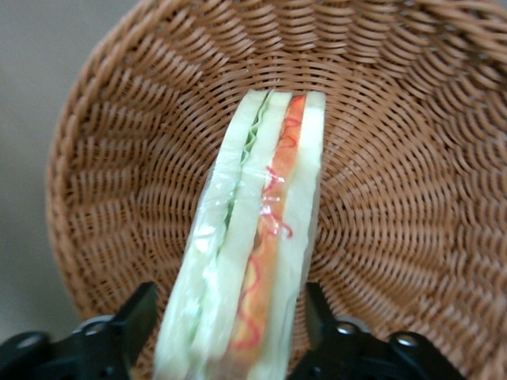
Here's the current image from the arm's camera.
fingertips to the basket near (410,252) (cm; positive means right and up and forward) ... (+11.9, +0.4, +4.7)
